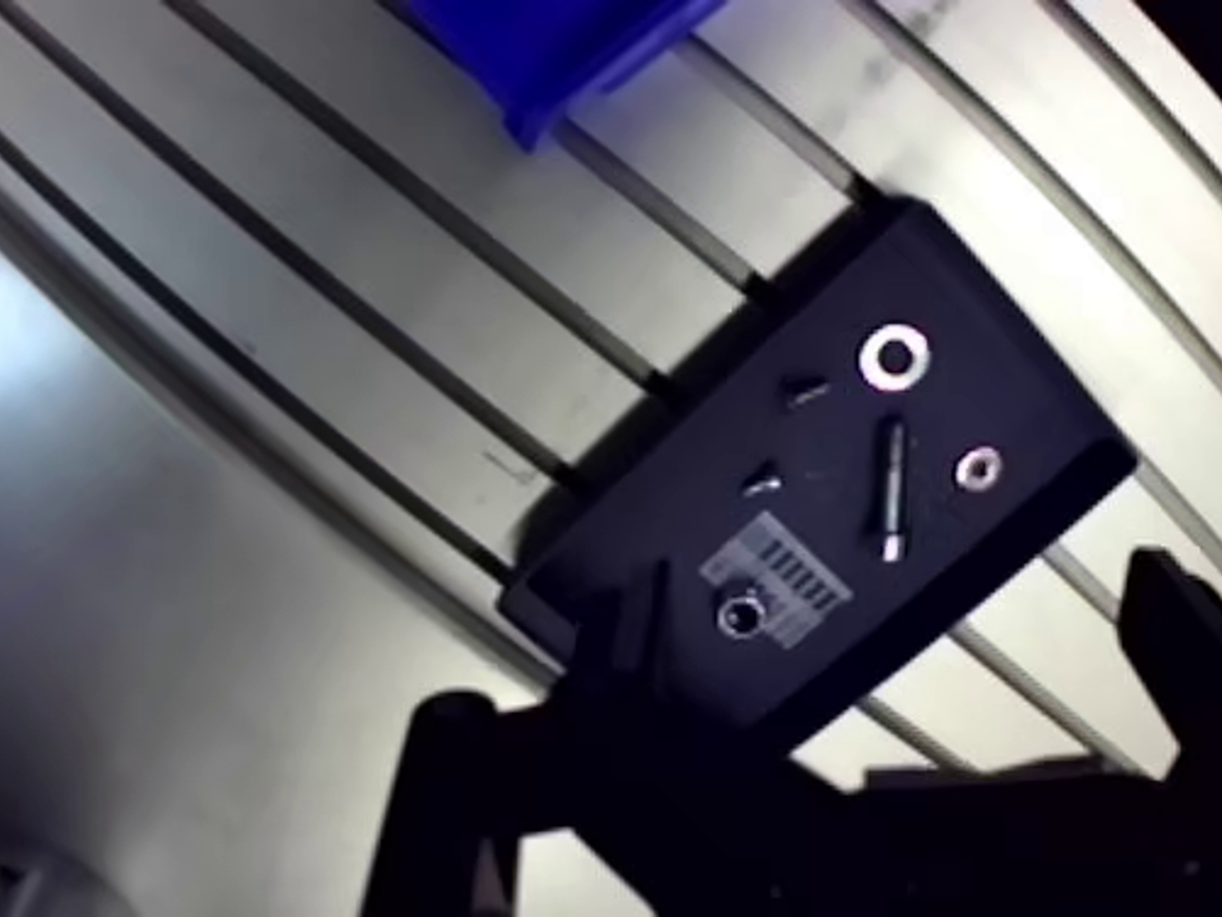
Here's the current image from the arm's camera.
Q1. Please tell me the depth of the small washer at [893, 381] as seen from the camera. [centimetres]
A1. 33 cm

